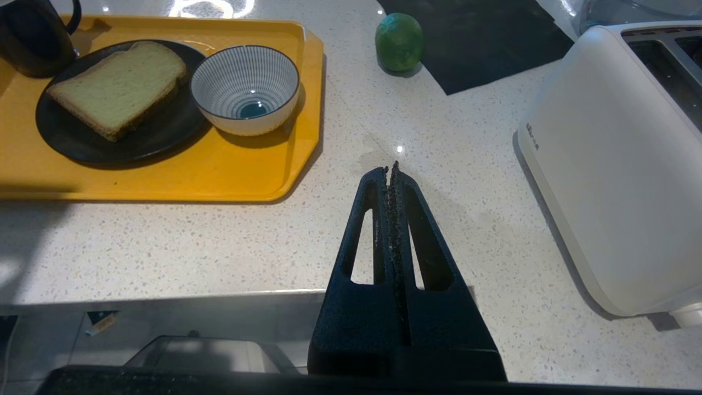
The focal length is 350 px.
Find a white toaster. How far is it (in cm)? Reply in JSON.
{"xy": [610, 136], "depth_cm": 28.0}
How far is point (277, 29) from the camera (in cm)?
51.0
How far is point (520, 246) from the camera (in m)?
0.36
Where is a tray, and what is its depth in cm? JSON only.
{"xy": [230, 169], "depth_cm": 39.2}
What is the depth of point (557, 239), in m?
0.37
